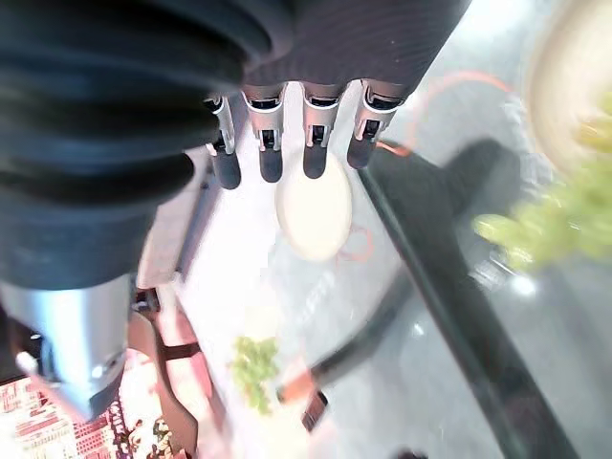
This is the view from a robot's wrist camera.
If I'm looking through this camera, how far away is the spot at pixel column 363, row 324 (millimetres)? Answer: 518 millimetres.
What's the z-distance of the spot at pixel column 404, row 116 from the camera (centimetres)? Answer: The spot at pixel column 404, row 116 sits about 39.1 centimetres away.
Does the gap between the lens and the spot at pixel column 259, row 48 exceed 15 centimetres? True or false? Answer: False.
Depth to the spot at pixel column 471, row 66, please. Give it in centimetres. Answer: 31.8 centimetres.
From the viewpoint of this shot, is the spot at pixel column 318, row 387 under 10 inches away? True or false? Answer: False.
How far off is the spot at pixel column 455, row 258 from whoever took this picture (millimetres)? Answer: 370 millimetres, roughly.
